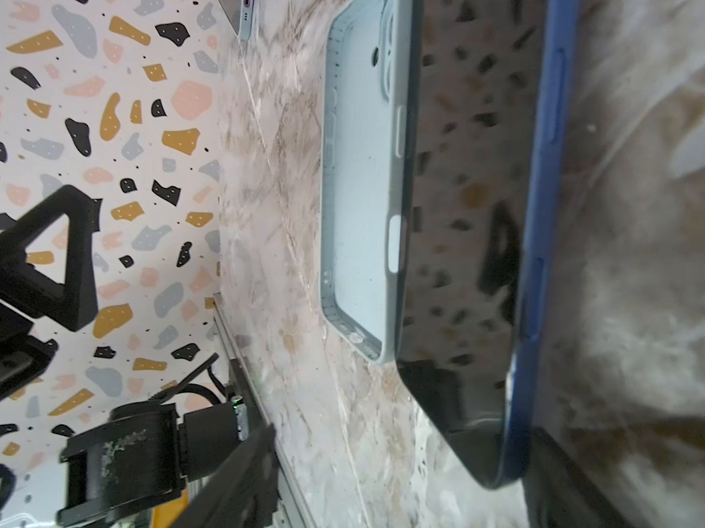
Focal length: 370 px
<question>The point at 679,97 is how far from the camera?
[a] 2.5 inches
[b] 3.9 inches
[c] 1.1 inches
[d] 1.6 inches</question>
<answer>a</answer>
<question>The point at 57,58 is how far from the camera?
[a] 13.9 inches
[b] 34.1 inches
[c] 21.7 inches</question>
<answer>c</answer>
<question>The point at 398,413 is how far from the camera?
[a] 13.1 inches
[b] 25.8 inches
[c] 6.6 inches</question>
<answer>c</answer>
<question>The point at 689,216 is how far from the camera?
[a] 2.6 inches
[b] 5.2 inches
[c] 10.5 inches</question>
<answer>a</answer>
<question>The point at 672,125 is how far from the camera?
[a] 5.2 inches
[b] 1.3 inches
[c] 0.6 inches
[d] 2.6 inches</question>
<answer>d</answer>
